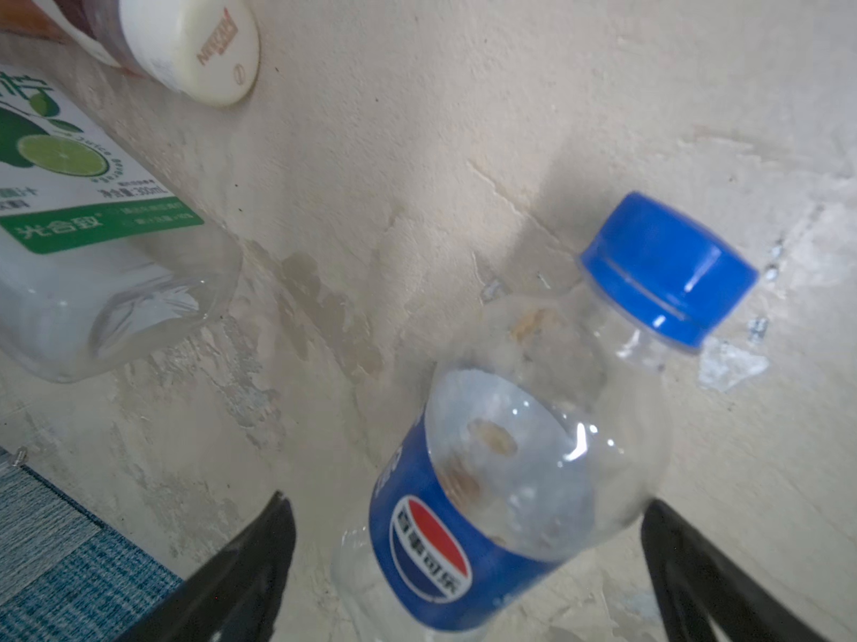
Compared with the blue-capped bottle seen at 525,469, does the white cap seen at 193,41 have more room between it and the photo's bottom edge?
Yes.
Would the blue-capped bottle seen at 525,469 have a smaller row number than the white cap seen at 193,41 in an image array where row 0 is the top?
No.
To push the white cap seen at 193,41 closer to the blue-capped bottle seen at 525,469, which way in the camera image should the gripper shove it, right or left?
Right.
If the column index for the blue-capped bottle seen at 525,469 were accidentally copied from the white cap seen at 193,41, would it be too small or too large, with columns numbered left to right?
Too small.
